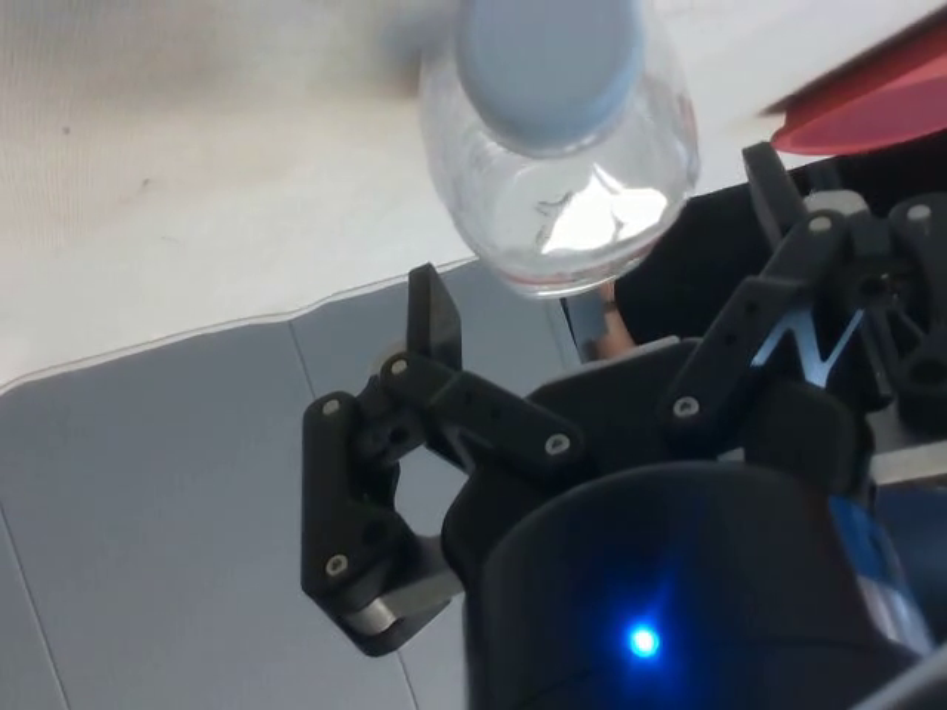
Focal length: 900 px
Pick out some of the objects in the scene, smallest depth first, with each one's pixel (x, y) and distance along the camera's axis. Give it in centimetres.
clear bottle: [561, 139]; 15.5 cm
red plastic object: [898, 95]; 48.1 cm

